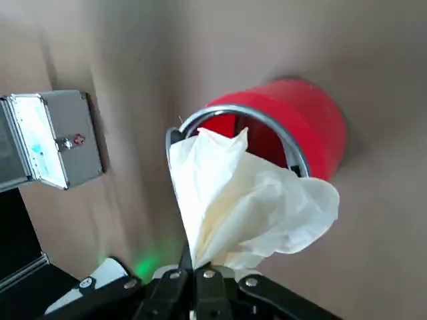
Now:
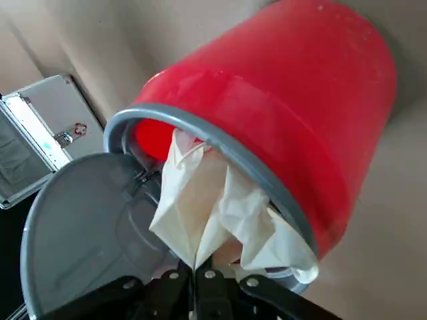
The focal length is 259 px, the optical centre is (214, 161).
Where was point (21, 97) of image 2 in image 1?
[40, 98]
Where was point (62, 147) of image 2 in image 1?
[59, 151]
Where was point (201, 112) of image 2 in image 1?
[264, 111]
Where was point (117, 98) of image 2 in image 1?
[127, 120]
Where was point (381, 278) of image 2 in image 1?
[322, 303]
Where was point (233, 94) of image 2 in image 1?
[278, 108]
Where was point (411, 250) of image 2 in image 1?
[347, 272]
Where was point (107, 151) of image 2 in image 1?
[178, 132]
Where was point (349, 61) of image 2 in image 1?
[326, 115]
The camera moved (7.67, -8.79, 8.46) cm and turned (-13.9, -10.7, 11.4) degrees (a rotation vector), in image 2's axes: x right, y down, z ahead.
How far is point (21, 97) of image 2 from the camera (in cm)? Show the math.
Same point in image 1: (40, 98)
Lens distortion: small
With the camera's turn undone = (40, 98) rotated by (13.9, 10.7, -11.4) degrees = (79, 68)
Disparity in x = 79 - 21 = 58 px
Pixels from centre = 79 - 214 = -135 px
Depth = (focal length * move right - pixels from centre * move ahead) / disparity = (259 * 7.67 - (-135) * 8.46) / 58 = (1986.53 - (-1142.1)) / 58 = 3128.63 / 58 = 53.9 cm
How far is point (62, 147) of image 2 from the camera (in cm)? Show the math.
Same point in image 1: (59, 151)
Lens distortion: small
With the camera's turn undone = (59, 151) rotated by (13.9, 10.7, -11.4) degrees = (111, 115)
Disparity in x = 111 - 62 = 49 px
Pixels from centre = 111 - 214 = -103 px
Depth = (focal length * move right - pixels from centre * move ahead) / disparity = (259 * 7.67 - (-103) * 8.46) / 49 = (1986.53 - (-871.38)) / 49 = 2857.91 / 49 = 58.3 cm
